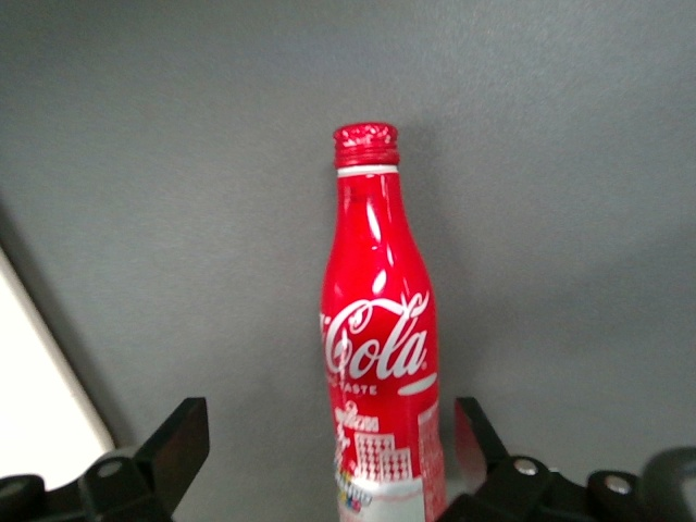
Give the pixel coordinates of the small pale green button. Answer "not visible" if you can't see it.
not visible

